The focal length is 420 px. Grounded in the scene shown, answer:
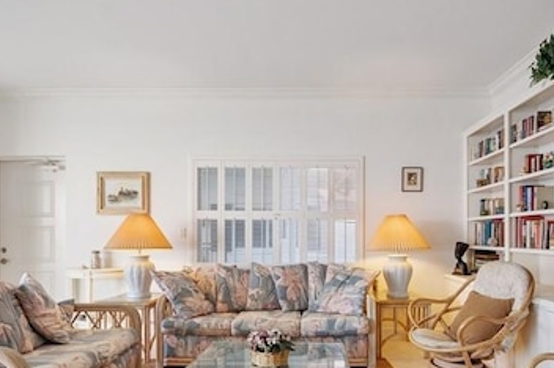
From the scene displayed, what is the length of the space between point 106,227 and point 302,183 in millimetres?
2182

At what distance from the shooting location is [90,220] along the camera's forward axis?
183 inches

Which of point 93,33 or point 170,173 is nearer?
point 93,33

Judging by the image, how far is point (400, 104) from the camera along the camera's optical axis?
449 cm

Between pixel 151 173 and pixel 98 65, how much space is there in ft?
3.75

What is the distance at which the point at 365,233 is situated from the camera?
4.34 meters

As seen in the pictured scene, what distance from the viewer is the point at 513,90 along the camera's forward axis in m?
3.98

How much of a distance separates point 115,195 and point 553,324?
4168 millimetres

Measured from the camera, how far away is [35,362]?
222 centimetres

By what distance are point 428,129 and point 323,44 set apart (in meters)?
1.66

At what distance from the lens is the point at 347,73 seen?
4.05 meters

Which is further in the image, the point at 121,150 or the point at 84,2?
the point at 121,150

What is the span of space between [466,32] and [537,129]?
924 mm

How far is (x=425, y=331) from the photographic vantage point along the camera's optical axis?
280cm

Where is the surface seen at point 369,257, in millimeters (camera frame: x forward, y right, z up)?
(4308, 991, -795)

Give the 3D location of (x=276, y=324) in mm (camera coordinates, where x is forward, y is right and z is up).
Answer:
(3272, 1, -1156)

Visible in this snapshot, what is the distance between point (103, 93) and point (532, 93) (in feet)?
13.5

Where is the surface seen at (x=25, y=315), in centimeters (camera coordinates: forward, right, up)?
(266, -157, -84)

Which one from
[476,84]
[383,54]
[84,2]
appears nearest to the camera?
[84,2]

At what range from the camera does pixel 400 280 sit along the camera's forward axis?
148 inches

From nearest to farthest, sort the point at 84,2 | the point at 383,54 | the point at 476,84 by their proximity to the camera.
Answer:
the point at 84,2, the point at 383,54, the point at 476,84

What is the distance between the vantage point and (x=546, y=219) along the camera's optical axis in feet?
9.90

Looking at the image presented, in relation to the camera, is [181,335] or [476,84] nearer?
[181,335]
